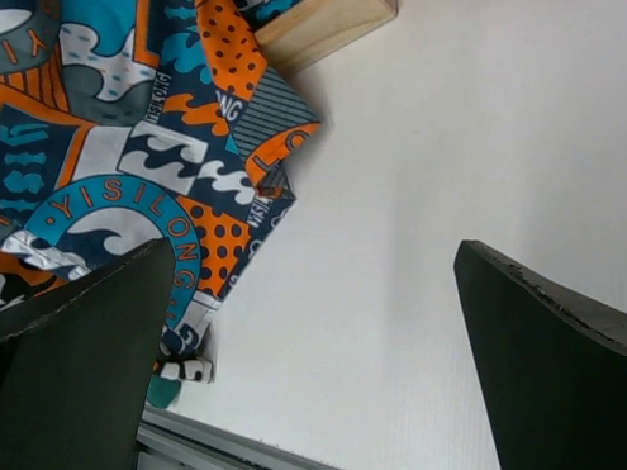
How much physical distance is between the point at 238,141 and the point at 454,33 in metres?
0.185

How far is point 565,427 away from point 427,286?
0.238 m

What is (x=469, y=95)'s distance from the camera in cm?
33.5

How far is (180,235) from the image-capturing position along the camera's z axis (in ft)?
1.580

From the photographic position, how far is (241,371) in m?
0.430

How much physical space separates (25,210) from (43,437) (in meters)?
0.367

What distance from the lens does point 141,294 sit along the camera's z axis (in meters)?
0.130

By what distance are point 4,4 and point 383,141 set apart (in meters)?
0.295

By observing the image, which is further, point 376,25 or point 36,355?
point 376,25

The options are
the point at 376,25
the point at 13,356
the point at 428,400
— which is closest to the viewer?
the point at 13,356

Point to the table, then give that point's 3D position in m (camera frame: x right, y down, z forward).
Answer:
(511, 117), at (0.125, -0.075, 0.312)

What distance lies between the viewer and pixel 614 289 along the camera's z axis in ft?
0.830

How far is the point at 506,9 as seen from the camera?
33.1cm

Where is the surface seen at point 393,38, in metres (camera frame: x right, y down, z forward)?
(0.064, -0.156, 0.392)

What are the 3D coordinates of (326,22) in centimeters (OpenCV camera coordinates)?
(1.0, -17.1, 39.6)

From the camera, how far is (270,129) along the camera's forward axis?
1.335 ft

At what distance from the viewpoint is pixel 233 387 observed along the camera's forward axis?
432 millimetres
